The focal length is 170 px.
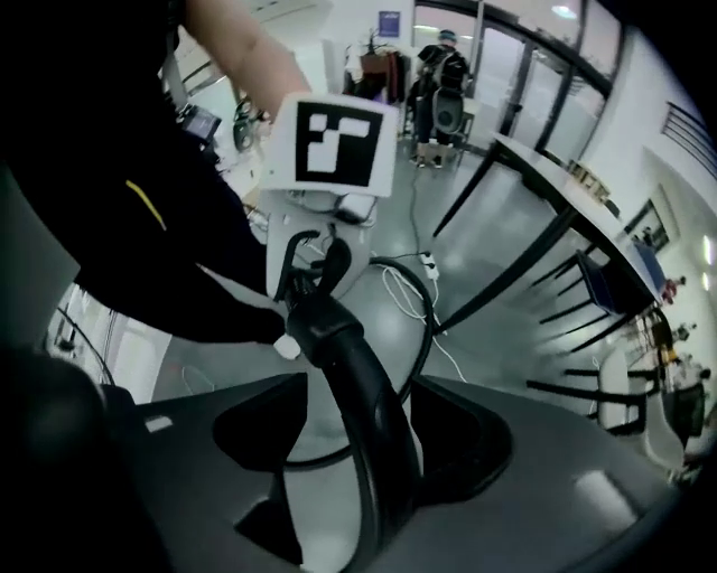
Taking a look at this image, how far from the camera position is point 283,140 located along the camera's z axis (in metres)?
0.08

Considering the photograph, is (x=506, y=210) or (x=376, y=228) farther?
(x=506, y=210)

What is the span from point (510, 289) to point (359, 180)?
1312 mm

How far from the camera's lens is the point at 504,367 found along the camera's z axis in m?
0.70

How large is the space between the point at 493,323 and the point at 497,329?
0.139 feet

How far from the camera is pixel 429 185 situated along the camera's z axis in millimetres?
1523

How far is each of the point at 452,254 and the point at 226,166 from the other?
15.888ft

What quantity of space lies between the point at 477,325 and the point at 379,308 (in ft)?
1.84

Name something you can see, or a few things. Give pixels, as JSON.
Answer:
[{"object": "smooth curved tube", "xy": [374, 437]}]

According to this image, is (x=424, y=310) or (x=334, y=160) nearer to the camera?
(x=334, y=160)

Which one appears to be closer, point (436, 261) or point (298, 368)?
point (298, 368)

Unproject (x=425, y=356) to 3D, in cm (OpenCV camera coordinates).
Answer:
(30.7, 29.3, 72.0)

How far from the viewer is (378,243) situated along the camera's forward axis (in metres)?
1.10

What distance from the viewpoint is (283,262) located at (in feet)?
0.51

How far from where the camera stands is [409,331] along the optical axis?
32.11 inches

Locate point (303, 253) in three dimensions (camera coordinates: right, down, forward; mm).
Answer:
(-361, -258, 1074)

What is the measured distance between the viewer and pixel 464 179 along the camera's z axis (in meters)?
1.66

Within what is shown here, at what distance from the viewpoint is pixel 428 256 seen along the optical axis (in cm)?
97.6
